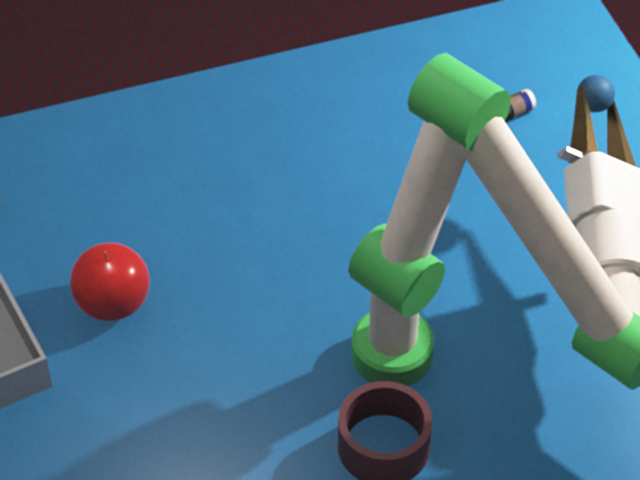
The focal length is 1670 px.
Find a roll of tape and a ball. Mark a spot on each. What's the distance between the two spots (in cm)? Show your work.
Roll of tape: at (388, 405), depth ~ 166.0 cm
Ball: at (598, 92), depth ~ 172.5 cm
Gap in the image plane ~ 38.6 cm
Depth gap = 172.5 - 166.0 = 6.5 cm
Total distance = sqrt(gap in the image plane**2 + depth gap**2) = sqrt(38.6**2 + 6.5**2) = 39.1 cm
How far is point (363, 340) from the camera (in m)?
1.691
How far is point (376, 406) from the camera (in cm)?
166.1
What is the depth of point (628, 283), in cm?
160.5
